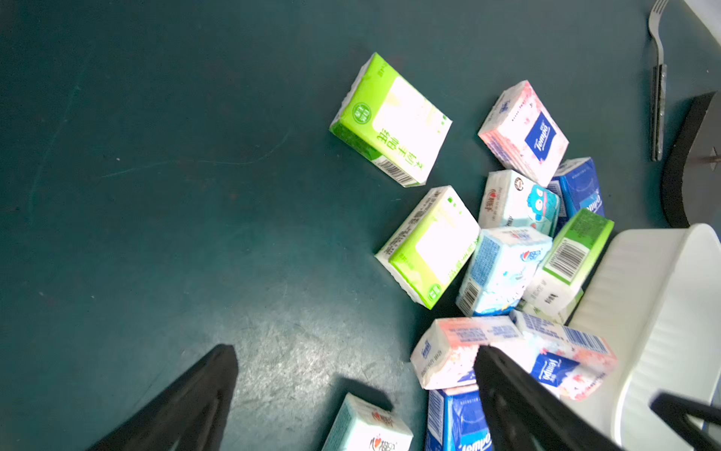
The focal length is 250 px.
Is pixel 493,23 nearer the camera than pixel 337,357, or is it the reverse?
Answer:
That's pixel 337,357.
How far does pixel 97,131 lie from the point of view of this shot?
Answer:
5.3 inches from the camera.
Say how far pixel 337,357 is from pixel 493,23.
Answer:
Estimated: 11.7 inches.
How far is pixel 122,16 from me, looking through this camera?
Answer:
Maybe 5.4 inches.
